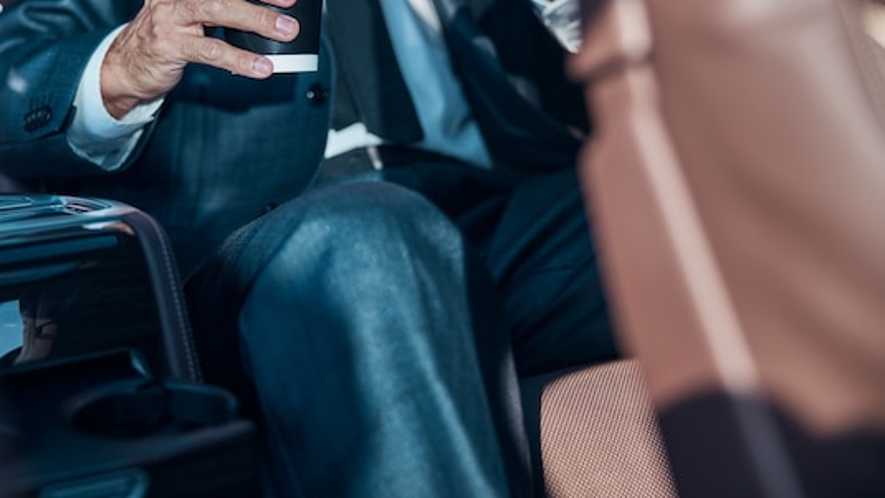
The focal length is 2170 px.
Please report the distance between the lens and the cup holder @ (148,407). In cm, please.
Approximately 127.9 cm.

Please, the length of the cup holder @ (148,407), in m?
It comes to about 0.100 m.

